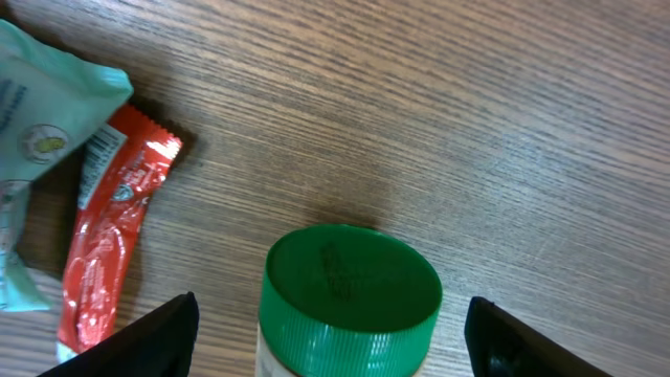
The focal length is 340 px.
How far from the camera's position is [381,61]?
0.133 metres

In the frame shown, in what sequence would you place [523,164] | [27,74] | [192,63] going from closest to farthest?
[27,74] < [192,63] < [523,164]

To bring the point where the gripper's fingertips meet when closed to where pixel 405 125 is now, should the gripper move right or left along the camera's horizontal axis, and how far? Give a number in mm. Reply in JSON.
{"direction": "right", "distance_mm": 31}

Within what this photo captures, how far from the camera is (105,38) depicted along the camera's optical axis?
0.124m

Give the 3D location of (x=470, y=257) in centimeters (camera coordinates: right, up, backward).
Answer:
(6.9, -3.5, -16.9)

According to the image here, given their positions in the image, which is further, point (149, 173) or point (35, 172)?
point (149, 173)

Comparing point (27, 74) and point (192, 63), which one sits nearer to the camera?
point (27, 74)

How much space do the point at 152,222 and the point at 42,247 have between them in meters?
0.053

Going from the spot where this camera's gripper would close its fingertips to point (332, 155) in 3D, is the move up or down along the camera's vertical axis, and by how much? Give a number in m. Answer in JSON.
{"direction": "up", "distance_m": 0.049}

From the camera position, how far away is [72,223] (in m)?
0.150

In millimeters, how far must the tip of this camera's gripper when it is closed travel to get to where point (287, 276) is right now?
24

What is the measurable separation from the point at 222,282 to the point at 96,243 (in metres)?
0.056

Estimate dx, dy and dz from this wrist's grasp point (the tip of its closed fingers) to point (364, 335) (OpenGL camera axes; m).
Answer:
(0.010, -0.007, -0.001)

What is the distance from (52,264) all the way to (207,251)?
0.073 m

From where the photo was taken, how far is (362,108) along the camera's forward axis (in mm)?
139

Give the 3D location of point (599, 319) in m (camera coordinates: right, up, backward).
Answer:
(0.152, -0.075, -0.191)

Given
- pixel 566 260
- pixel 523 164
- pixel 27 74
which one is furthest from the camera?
pixel 566 260

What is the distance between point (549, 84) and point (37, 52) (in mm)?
186

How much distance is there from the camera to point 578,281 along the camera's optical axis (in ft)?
0.588

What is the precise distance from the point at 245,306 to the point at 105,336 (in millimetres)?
65

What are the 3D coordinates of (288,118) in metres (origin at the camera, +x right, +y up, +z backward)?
(-0.018, 0.028, -0.139)

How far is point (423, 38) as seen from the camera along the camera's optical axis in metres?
0.130

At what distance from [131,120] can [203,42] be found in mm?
40

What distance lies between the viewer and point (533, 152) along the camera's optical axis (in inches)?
5.92

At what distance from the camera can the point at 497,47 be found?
0.133 m

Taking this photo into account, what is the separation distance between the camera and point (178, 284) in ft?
0.542

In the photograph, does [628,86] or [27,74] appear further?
[628,86]
